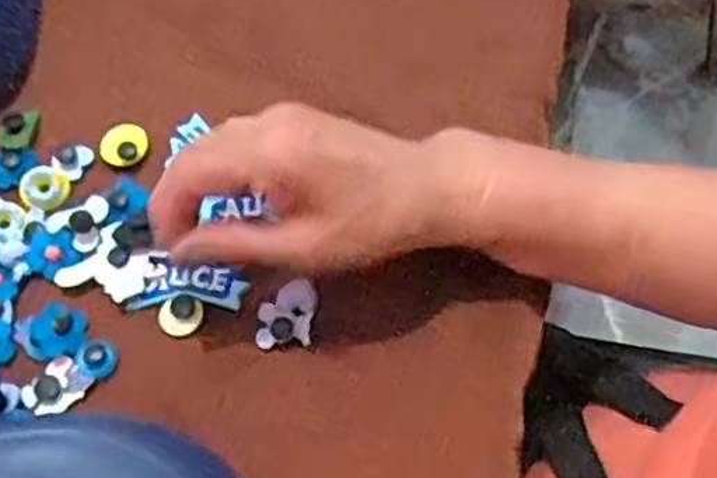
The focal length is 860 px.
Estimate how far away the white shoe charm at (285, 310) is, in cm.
40.2
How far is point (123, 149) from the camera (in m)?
0.446
